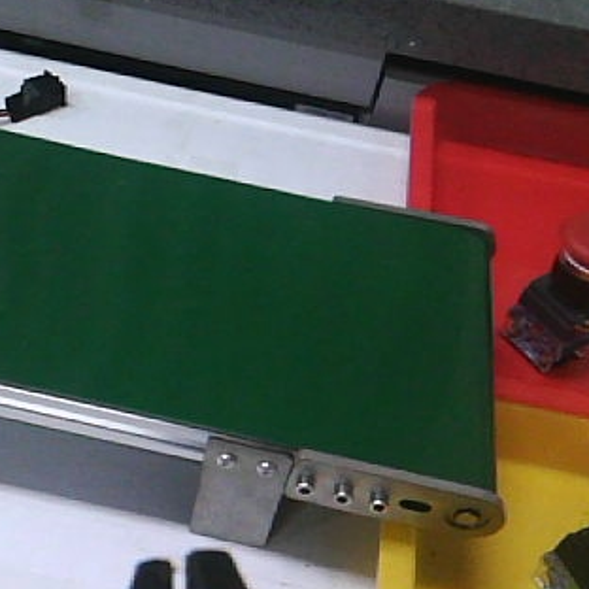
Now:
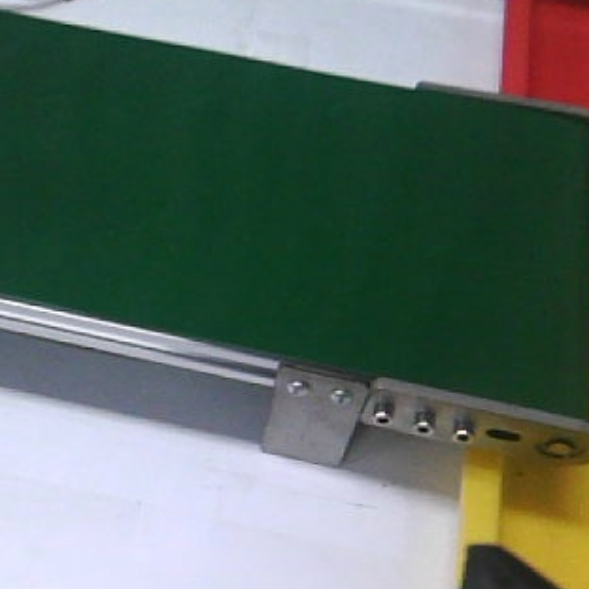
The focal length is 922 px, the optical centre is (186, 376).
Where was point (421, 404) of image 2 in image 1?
[341, 475]
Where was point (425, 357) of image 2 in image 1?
[342, 433]
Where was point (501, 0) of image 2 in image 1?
[407, 137]
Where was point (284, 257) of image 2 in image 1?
[212, 342]
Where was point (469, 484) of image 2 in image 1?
[385, 562]
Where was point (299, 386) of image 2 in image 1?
[227, 458]
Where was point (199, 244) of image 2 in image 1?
[133, 328]
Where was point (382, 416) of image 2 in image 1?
[304, 487]
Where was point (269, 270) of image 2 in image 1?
[198, 353]
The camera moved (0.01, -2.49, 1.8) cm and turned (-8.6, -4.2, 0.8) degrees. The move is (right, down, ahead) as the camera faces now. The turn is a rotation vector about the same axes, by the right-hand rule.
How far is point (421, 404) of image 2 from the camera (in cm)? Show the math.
Match in image 1: (341, 475)
Lens distortion: small
Without the rotation = (341, 475) rotated by (8.6, 4.2, -0.8) degrees = (411, 334)
Shift in y = 334 - 404 = -70 px
Pixels from centre = 334 - 376 = -42 px
Depth = (focal length · move down - pixels from centre · move ahead) / shift = (922 · (-2.49) - (-42) · 1.8) / (-70) = (-2295.78 - (-75.6)) / (-70) = -2220.18 / (-70) = 31.7 cm
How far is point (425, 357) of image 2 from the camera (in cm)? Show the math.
Match in image 1: (342, 433)
Lens distortion: small
Without the rotation = (342, 433) rotated by (8.6, 4.2, -0.8) degrees = (413, 291)
Shift in y = 291 - 357 = -66 px
Pixels from centre = 291 - 376 = -85 px
Depth = (focal length · move down - pixels from centre · move ahead) / shift = (922 · (-2.49) - (-85) · 1.8) / (-66) = (-2295.78 - (-153)) / (-66) = -2142.78 / (-66) = 32.5 cm
